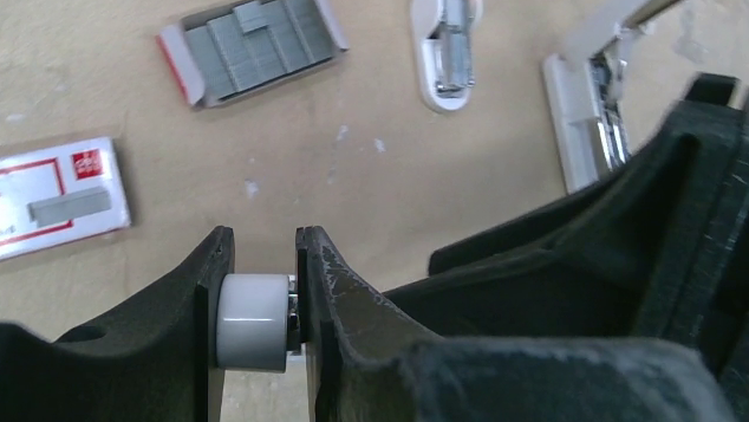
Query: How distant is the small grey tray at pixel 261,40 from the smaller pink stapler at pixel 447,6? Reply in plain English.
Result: Approximately 9.8 centimeters.
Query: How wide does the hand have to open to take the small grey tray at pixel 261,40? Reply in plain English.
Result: About 4.1 centimeters across.
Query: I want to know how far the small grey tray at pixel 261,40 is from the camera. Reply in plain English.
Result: Roughly 23.6 centimeters.
